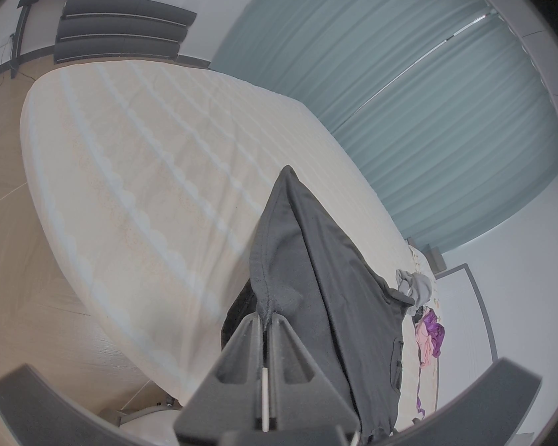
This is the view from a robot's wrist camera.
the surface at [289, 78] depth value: 138 centimetres
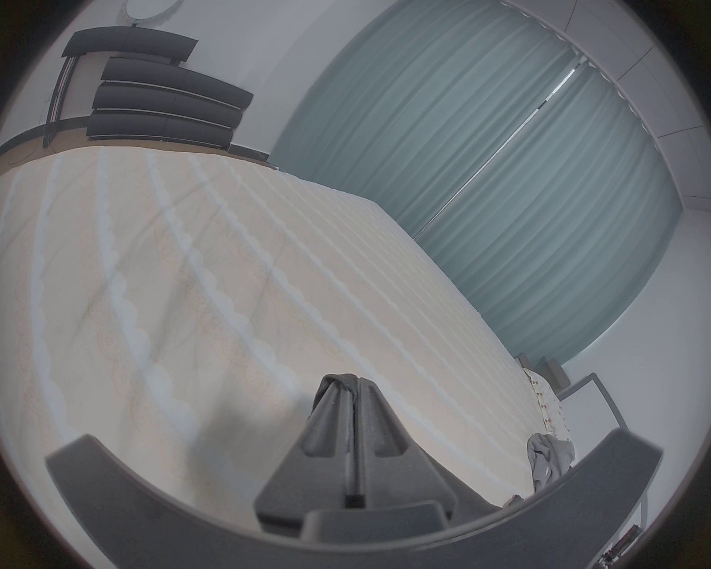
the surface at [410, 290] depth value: 45 centimetres
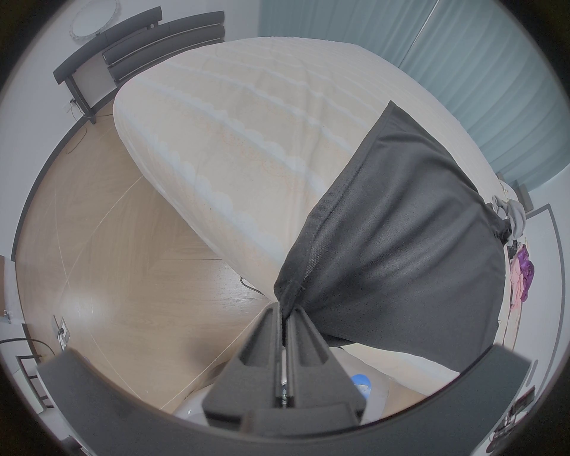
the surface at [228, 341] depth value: 43 centimetres
